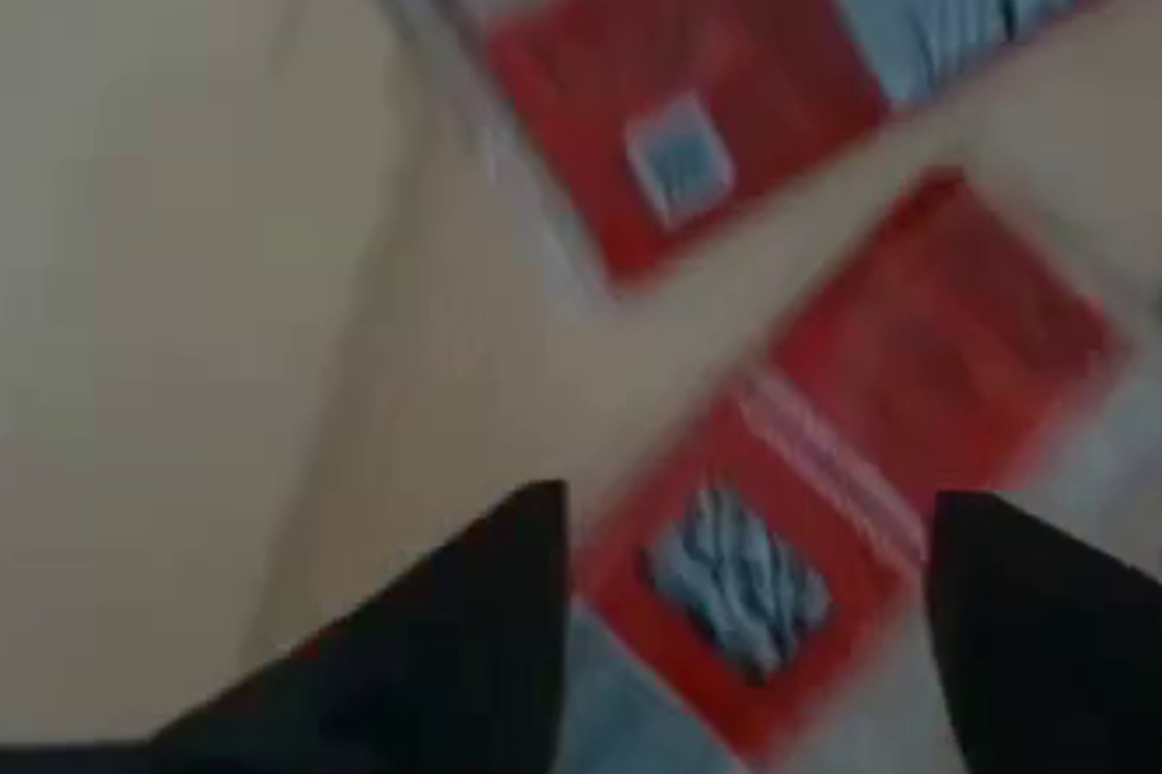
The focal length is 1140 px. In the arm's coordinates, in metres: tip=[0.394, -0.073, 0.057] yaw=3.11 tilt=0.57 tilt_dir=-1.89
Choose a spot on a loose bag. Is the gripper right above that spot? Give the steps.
Loose bag: pixel (761, 457)
Going straight down, the gripper lands at: (665, 555)
Gap right in the image ~ 0.014 m
Gap up in the image ~ 0.013 m
Image right, in the arm's axes = (cos(yaw), sin(yaw)) = (cos(3.11), sin(3.11)) = (-1.000, 0.032)
Image up, in the arm's axes = (-sin(yaw), cos(yaw)) = (-0.032, -1.000)
Move = gap right * image right + gap up * image up = 0.014 * (-1.000, 0.032) + 0.013 * (-0.032, -1.000) = (-0.014, -0.013) m
New position = tip + move = (0.394, -0.073) + (-0.014, -0.013) = (0.380, -0.086) m
Distance to move = sqrt((-0.014)**2 + (-0.013)**2) = 0.019 m
Lined up (within 0.02 m)? 0.019 < 0.02, so yes
